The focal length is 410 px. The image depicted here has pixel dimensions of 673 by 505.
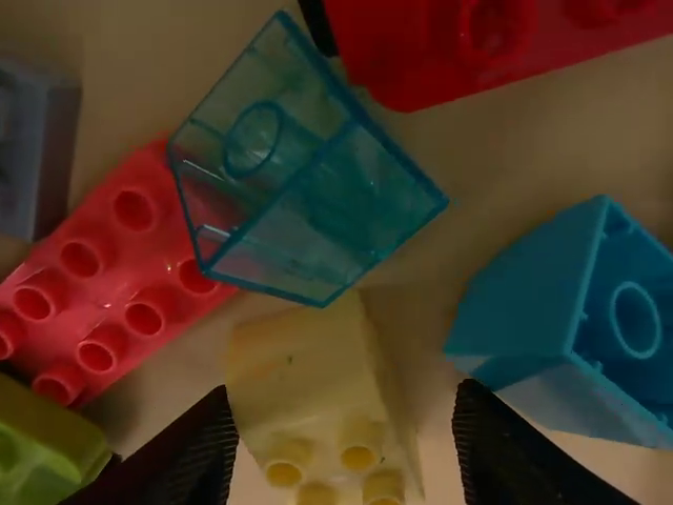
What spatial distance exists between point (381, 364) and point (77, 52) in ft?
0.284

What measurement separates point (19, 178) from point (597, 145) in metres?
0.109

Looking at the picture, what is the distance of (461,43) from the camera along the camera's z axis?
0.051m

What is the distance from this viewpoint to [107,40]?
2.96 inches

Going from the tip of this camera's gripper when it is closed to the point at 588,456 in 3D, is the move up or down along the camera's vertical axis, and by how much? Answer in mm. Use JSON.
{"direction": "down", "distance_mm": 19}

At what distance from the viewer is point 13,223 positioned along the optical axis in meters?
0.079

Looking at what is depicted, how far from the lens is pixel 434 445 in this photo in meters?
0.111

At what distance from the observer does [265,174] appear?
6.5 centimetres

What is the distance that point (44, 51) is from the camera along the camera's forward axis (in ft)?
0.251

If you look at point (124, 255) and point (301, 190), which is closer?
point (301, 190)

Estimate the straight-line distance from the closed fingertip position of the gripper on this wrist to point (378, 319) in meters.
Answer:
0.021

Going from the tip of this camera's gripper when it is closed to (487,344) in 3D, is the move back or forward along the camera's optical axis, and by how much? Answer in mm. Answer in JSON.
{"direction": "back", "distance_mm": 19}

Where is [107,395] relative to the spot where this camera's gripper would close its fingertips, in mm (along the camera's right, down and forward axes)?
(-65, 3, 16)

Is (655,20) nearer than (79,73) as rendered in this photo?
Yes

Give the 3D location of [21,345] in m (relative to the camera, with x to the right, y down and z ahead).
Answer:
(-0.071, 0.019, 0.089)

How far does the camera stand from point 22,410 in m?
0.086

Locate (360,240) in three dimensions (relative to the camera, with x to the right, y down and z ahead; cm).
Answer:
(0.2, -0.3, 7.0)

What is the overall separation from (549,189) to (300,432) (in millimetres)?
70

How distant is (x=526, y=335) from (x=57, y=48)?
9.9 cm

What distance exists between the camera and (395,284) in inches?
3.63

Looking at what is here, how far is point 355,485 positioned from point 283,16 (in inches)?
3.61

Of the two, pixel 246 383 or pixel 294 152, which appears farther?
pixel 246 383

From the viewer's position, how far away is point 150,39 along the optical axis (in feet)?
0.245

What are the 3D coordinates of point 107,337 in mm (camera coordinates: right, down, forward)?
(-50, 17, 85)

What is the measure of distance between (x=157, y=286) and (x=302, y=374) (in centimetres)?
3.4
